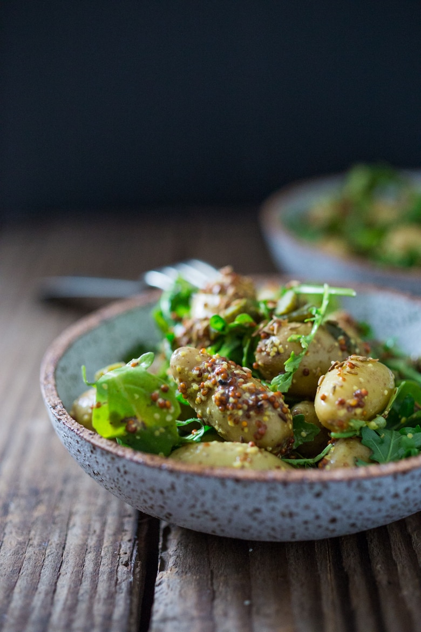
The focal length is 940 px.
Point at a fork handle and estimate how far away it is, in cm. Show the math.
Position in the image: (88, 287)
Edges: (38, 287), (147, 286)
Size in pixels = √((147 − 38)² + (287 − 286)²) = 109 px
True size ≈ 6.7 cm
Distance from the camera = focal length × true size / size in pixels = 940 × 6.7 / 109 = 57.8 cm
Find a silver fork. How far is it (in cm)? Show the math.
Position in the image: (126, 286)
Edges: (38, 292), (216, 270)
Size in pixels = √((216 − 38)² + (292 − 270)²) = 179 px
True size ≈ 11.0 cm
Distance from the camera = focal length × true size / size in pixels = 940 × 11.0 / 179 = 57.8 cm
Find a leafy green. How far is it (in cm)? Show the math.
Position in the image: (306, 338)
Edges: (278, 389), (328, 286)
Size in pixels = √((328 − 278)² + (389 − 286)²) = 114 px
True size ≈ 4.6 cm
Distance from the camera = focal length × true size / size in pixels = 940 × 4.6 / 114 = 37.9 cm
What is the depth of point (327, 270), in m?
0.53
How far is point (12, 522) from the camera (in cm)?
39.1
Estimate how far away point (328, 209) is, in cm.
63.4
